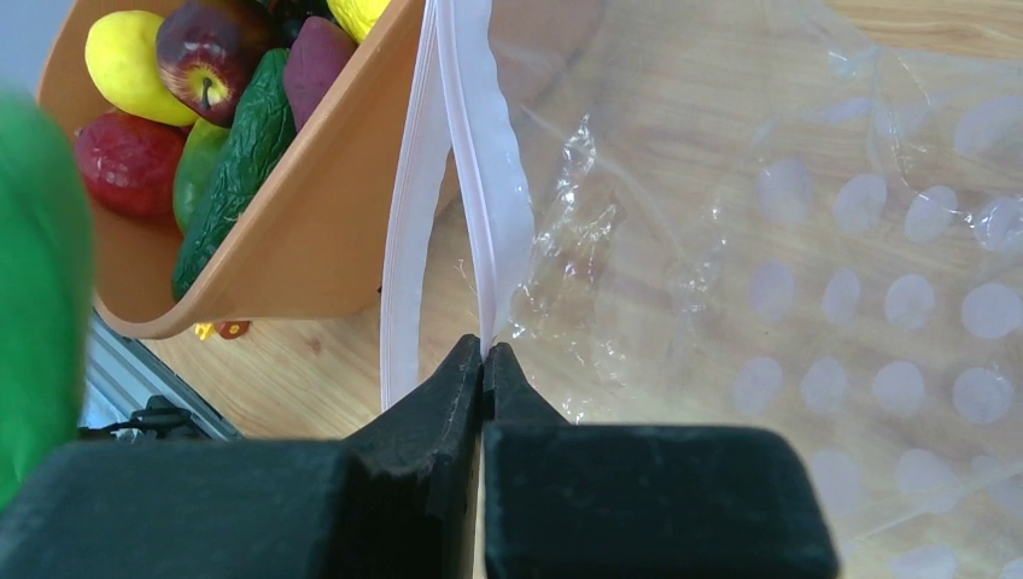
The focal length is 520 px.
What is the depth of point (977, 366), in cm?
24.8
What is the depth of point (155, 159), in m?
0.354
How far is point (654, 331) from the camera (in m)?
0.321
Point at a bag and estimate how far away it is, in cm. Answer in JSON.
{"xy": [740, 171], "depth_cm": 30.7}
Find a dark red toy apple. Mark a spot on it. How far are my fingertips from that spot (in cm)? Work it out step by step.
Where the fingertips would meet: pixel (485, 349), depth ≈ 14.9 cm
Dark red toy apple: pixel (129, 150), depth ≈ 34.8 cm
Ahead = object depth - fingertip depth = 34.8 - 14.9 = 19.9 cm
Right of the fingertips ≈ -25.0 cm
Down from the fingertips ≈ -11.1 cm
Distance = √(ahead² + right² + down²) = √(19.9² + (-25.0)² + (-11.1)²) = 33.8 cm
